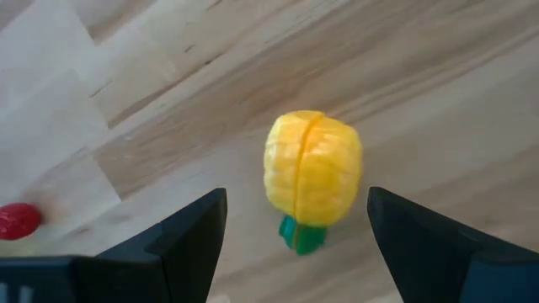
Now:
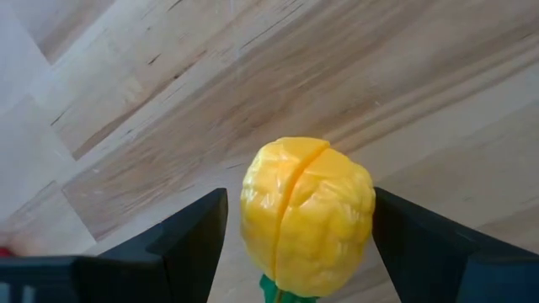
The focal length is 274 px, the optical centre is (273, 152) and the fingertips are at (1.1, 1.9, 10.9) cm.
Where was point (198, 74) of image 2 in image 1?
[226, 61]
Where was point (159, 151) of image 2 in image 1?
[187, 123]
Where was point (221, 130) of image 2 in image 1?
[240, 108]
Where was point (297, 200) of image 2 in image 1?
[310, 148]
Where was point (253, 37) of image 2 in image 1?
[274, 36]
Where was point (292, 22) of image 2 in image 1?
[305, 27]
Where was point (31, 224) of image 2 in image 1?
[60, 184]
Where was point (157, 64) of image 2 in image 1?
[191, 52]
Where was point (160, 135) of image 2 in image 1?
[189, 110]
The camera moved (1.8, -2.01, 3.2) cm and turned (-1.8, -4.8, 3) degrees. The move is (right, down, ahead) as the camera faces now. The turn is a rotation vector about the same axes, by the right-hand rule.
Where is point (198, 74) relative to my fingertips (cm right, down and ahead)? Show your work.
In image 1: (226, 61)
Lens distortion: small
Corrected for the turn = (226, 61) rotated by (1.8, 4.8, -3) degrees = (244, 54)
Parallax in x = 244 - 198 = 46 px
Pixels from centre = 244 - 273 = -29 px
Depth = (focal length * move right - pixels from centre * move ahead) / parallax = (274 * 1.8 - (-29) * 3.2) / 46 = (493.2 - (-92.8)) / 46 = 586 / 46 = 12.7 cm
Right of the camera = (x - centre x) * depth / focal length = (198 - 273) * 12.7 / 274 = -3.5 cm
Down from the camera = (y - centre y) * depth / focal length = (74 - 152) * 12.7 / 274 = -3.6 cm
Offset = (right, down, depth) - fingertips = (-3.5, -3.6, 12.7) - (1.1, 1.9, 10.9) = (-4.6, -5.5, 1.8) cm
If I closed now, would that point be between the fingertips? no
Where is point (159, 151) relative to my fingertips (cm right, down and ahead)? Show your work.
In image 1: (187, 123)
Lens distortion: small
Corrected for the turn = (187, 123) rotated by (1.8, 4.8, -3) degrees = (210, 119)
Parallax in x = 210 - 159 = 51 px
Pixels from centre = 210 - 273 = -63 px
Depth = (focal length * move right - pixels from centre * move ahead) / parallax = (274 * 1.8 - (-63) * 3.2) / 51 = (493.2 - (-201.6)) / 51 = 694.8 / 51 = 13.6 cm
Right of the camera = (x - centre x) * depth / focal length = (159 - 273) * 13.6 / 274 = -5.7 cm
Down from the camera = (y - centre y) * depth / focal length = (151 - 152) * 13.6 / 274 = 0.0 cm
Offset = (right, down, depth) - fingertips = (-5.7, 0.0, 13.6) - (1.1, 1.9, 10.9) = (-6.8, -1.9, 2.7) cm
If I closed now, would that point be between the fingertips? no
